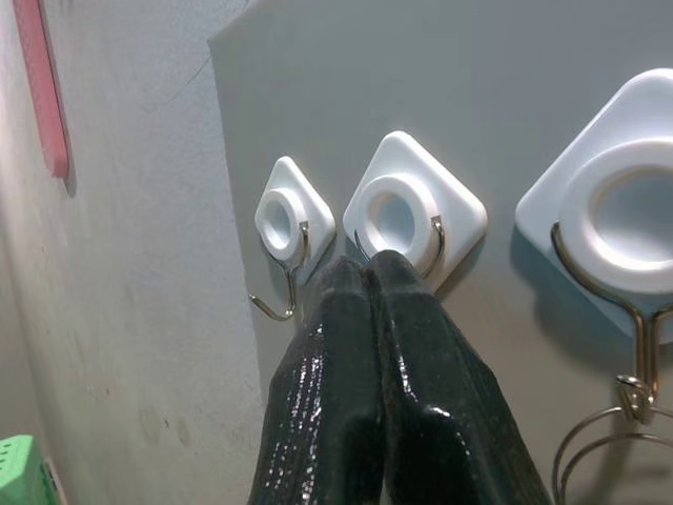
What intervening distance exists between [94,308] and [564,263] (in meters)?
0.560

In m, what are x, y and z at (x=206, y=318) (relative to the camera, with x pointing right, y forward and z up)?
(-0.081, 0.264, -0.044)

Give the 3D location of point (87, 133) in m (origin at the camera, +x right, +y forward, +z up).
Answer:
(-0.246, 0.420, 0.113)

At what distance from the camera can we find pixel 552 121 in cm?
9.1

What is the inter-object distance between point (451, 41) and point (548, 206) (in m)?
0.048

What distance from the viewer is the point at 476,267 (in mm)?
112

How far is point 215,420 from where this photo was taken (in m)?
0.279

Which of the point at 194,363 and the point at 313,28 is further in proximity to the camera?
the point at 194,363

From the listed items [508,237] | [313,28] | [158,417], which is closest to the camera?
[508,237]

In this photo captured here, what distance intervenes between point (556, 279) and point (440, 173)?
0.127ft

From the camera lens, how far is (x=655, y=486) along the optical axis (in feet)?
0.284

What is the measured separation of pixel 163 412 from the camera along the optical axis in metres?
0.369

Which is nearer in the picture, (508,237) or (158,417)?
(508,237)

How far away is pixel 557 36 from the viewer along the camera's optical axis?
0.087m

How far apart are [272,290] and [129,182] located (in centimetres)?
21.3

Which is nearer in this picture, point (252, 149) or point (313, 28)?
point (313, 28)

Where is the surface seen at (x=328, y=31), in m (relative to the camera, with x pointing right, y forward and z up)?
(-0.003, 0.139, 0.070)

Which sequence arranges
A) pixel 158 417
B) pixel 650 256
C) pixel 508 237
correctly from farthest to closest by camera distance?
pixel 158 417
pixel 508 237
pixel 650 256

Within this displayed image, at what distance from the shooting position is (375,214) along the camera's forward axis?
5.19 inches

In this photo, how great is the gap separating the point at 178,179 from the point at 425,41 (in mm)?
195

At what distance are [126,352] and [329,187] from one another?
0.382m

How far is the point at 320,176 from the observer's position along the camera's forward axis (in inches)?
6.09

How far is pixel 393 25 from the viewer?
11.7 centimetres
